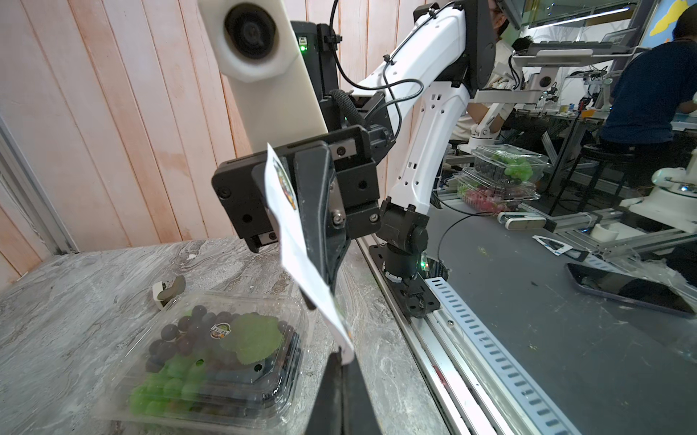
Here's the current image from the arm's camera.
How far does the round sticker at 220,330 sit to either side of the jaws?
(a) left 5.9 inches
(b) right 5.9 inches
(a) left 5.9 inches
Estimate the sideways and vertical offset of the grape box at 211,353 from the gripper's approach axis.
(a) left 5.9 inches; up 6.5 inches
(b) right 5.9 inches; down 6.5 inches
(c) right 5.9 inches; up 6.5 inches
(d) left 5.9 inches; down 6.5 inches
(d) left 5.9 inches; down 6.5 inches
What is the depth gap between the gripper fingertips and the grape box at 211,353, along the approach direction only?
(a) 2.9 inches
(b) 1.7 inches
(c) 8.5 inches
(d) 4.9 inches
(d) 4.9 inches
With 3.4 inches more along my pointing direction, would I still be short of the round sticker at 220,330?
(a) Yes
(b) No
(a) Yes
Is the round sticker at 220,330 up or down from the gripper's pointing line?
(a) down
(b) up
(a) down
